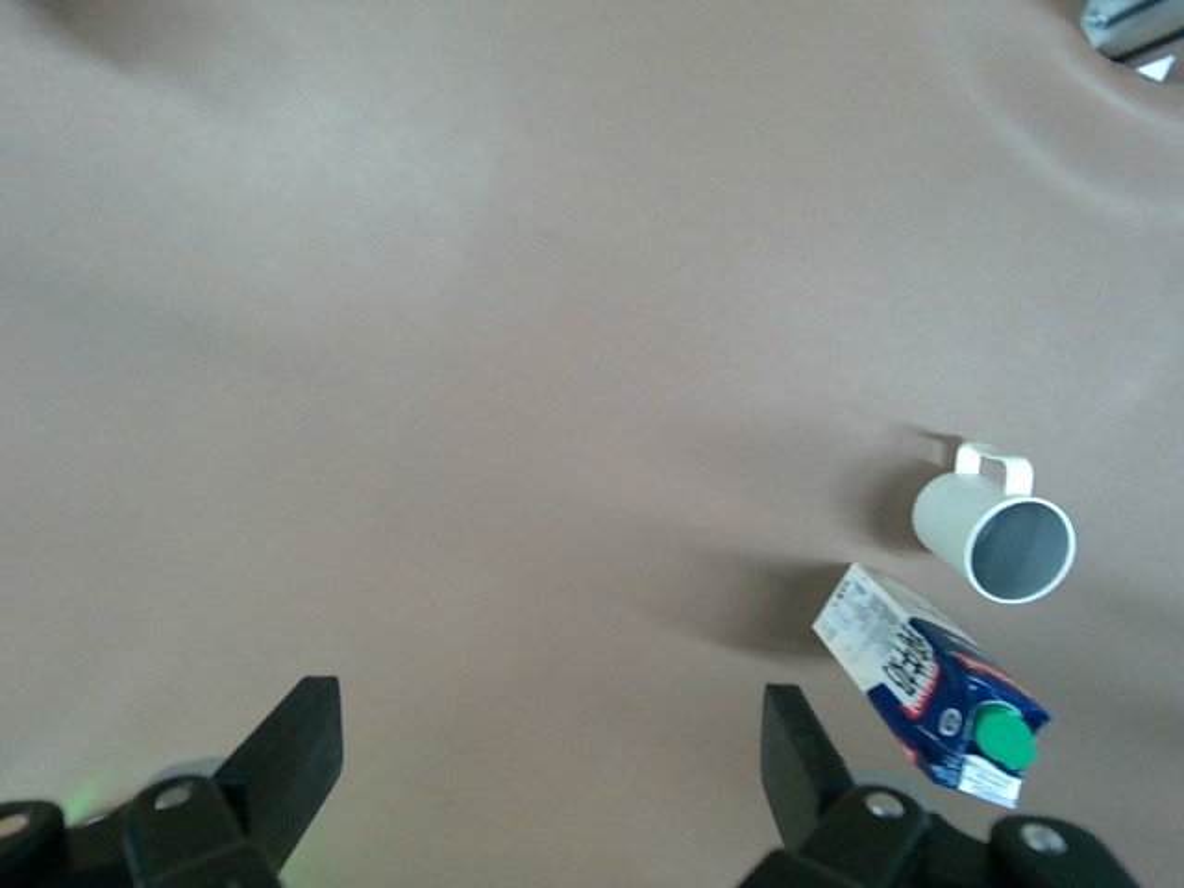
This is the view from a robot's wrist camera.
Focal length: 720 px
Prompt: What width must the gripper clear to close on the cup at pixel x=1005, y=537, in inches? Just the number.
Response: 3.1

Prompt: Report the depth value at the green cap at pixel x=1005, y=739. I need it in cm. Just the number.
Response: 43.4

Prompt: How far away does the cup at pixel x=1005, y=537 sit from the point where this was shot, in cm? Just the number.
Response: 59.9

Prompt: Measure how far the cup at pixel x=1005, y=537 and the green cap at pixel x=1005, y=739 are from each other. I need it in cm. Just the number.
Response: 21.6

